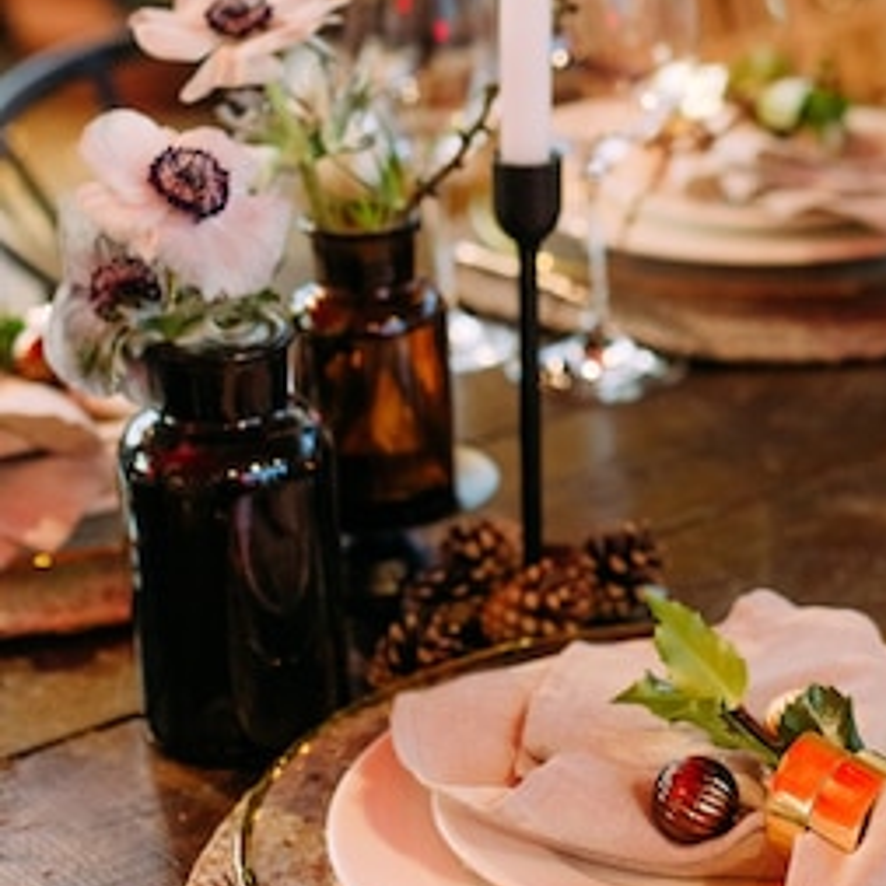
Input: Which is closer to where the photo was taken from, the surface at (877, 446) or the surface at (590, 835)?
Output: the surface at (590, 835)
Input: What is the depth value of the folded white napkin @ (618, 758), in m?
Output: 1.66 m
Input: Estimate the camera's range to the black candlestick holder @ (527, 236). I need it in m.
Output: 1.85 m
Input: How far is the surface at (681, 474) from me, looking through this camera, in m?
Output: 2.11 m
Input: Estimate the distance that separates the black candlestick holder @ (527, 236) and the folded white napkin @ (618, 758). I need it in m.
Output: 0.27 m
